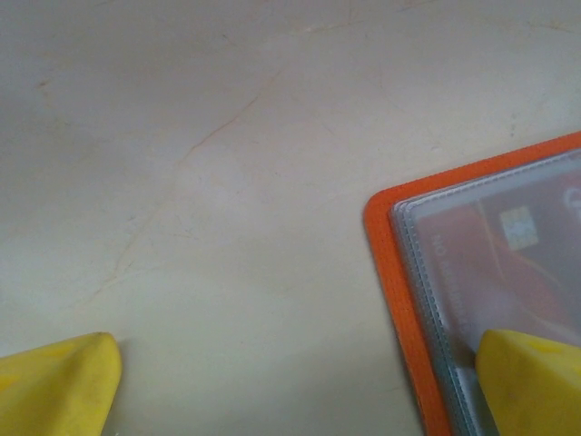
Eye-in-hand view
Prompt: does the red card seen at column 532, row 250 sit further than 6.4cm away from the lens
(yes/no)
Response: yes

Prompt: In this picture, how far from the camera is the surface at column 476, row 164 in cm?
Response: 10.3cm

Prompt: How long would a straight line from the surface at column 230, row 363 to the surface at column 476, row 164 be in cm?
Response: 9.0cm

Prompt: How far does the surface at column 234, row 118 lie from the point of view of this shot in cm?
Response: 10.0cm

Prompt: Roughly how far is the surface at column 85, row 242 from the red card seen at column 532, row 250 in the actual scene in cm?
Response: 12.7cm

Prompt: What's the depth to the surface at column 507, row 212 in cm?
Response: 10.3cm

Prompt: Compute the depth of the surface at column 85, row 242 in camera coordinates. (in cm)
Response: 9.7cm

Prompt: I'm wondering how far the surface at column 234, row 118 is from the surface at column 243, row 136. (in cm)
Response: 0.6cm

